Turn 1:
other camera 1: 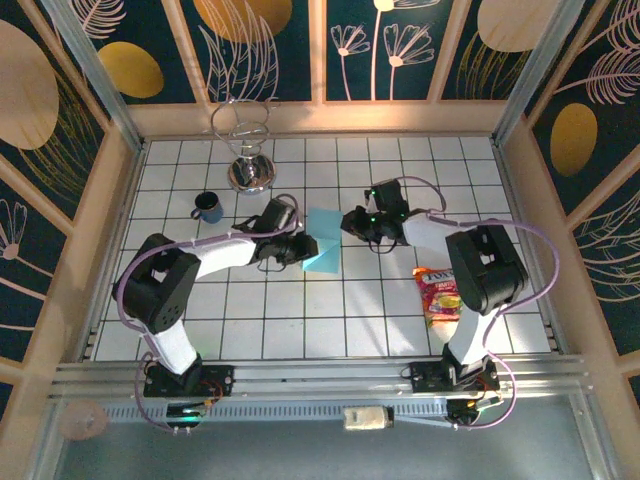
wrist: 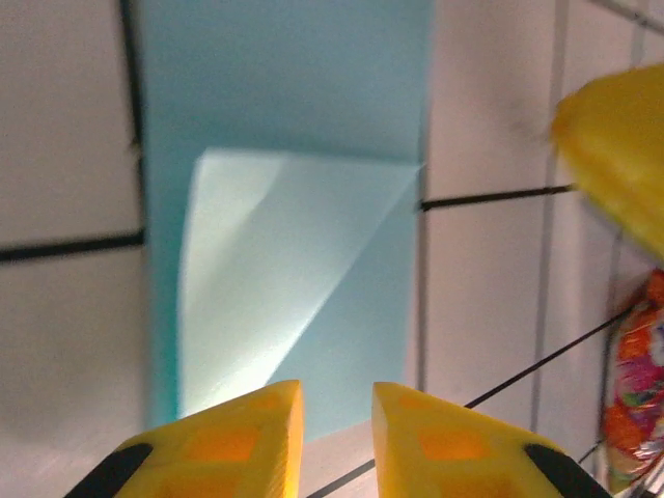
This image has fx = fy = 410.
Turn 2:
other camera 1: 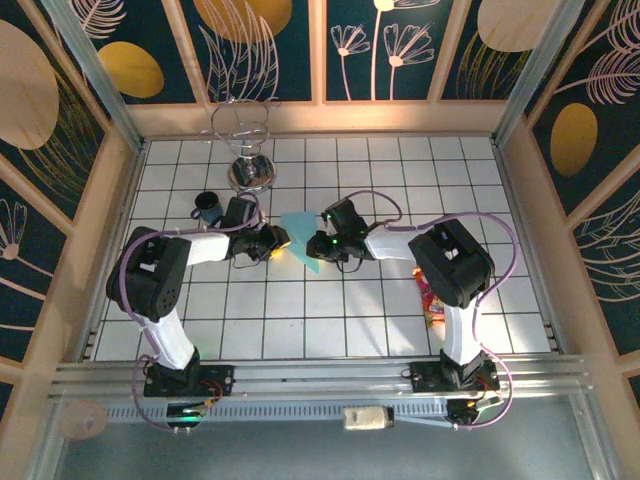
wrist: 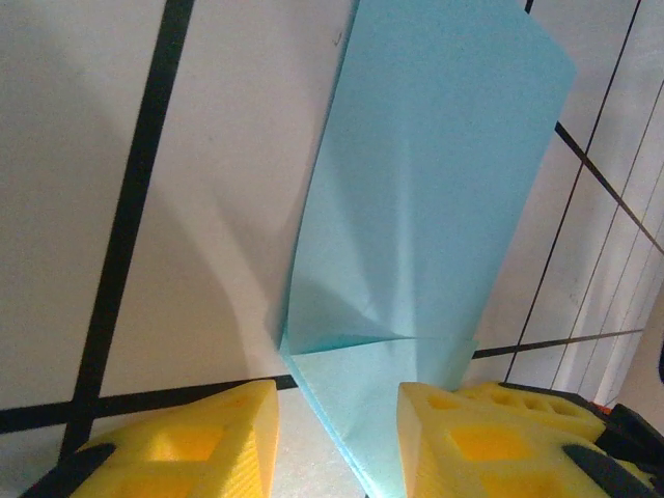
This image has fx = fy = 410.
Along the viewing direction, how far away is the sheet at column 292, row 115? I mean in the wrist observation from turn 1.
0.121 metres
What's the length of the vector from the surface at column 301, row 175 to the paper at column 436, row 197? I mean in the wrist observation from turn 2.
0.052 metres
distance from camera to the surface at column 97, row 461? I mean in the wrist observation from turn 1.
0.102 metres
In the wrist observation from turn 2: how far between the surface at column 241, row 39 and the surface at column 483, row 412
0.078 metres
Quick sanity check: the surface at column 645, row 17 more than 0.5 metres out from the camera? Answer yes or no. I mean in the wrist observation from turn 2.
No
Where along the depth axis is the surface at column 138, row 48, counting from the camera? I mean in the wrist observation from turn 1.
0.095 metres
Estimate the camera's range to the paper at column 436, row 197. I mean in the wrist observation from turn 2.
0.120 metres
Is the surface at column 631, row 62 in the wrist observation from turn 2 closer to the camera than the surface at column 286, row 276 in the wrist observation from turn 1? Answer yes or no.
No
